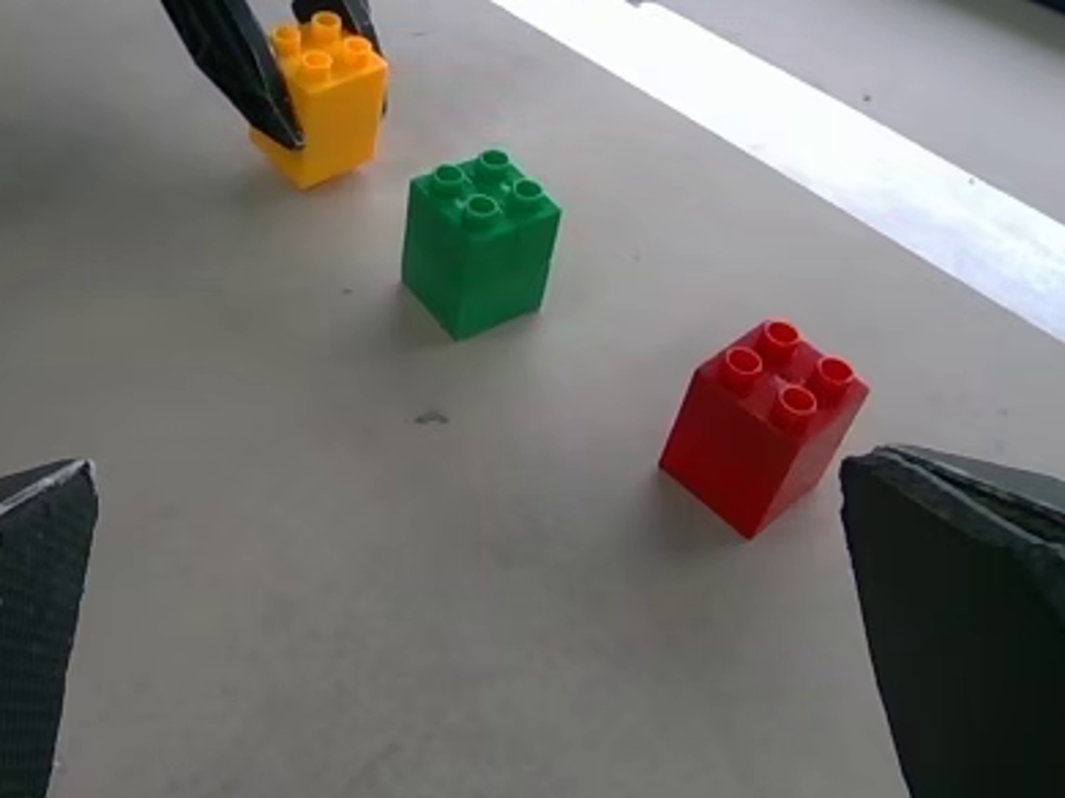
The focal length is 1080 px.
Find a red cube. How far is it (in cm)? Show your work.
Pixel: (765, 427)
Opposite edges: (698, 498), (819, 350)
Apparent size = √((819 - 698)² + (498 - 350)²) = 191 px
True size ≈ 4.7 cm
Depth = focal length · true size / apparent size = 1080 · 4.7 / 191 = 26.6 cm
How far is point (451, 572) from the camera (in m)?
0.256
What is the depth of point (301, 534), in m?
0.260
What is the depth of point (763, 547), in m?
0.267
